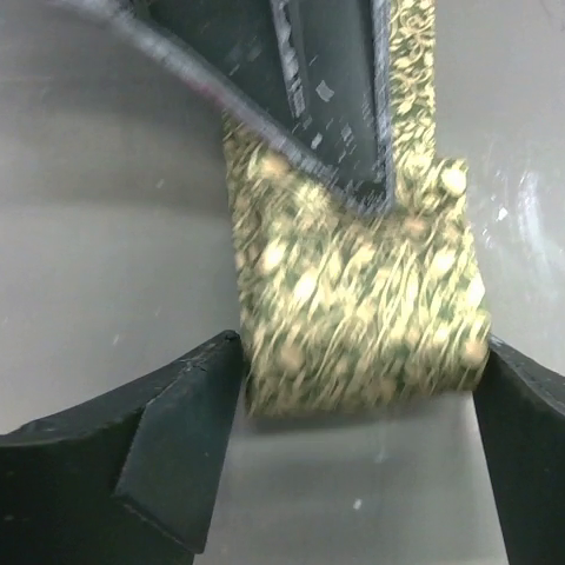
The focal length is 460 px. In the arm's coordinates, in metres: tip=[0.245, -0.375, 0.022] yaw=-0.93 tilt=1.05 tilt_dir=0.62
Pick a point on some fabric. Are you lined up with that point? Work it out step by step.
Fabric: pixel (365, 317)
Spot straight below the gripper: (352, 342)
Gap right in the image: about 0.003 m
Gap up in the image: about 0.005 m
Image right, in the arm's axes = (cos(yaw), sin(yaw)) = (cos(-0.93), sin(-0.93)) = (0.598, -0.802)
Image up, in the arm's axes = (-sin(yaw), cos(yaw)) = (0.802, 0.598)
Move = gap right * image right + gap up * image up = 0.003 * (0.598, -0.802) + 0.005 * (0.802, 0.598) = (0.006, 0.001) m
New position = tip + move = (0.245, -0.375) + (0.006, 0.001) = (0.251, -0.374) m
Distance to move = sqrt(0.006^2 + 0.001^2) = 0.006 m
Lined up (within 0.02 m)? 0.006 < 0.02, so yes
